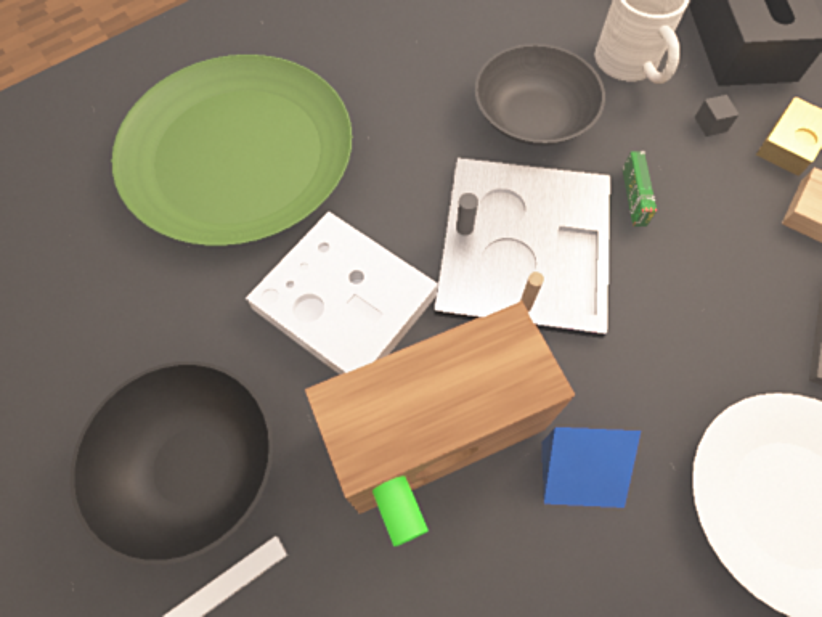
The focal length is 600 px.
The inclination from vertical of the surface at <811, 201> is 89 degrees.
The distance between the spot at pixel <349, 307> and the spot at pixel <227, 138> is 0.23 m.
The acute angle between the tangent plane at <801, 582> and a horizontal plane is 26 degrees.
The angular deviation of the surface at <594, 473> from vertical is 42 degrees.
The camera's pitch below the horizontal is 66 degrees.
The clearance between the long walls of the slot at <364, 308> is 0.01 m.
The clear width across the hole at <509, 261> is 0.05 m.
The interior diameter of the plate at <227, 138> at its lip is 0.22 m.
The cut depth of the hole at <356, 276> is 0.02 m.
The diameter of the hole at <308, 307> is 0.03 m.
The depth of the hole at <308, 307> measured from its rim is 0.01 m.
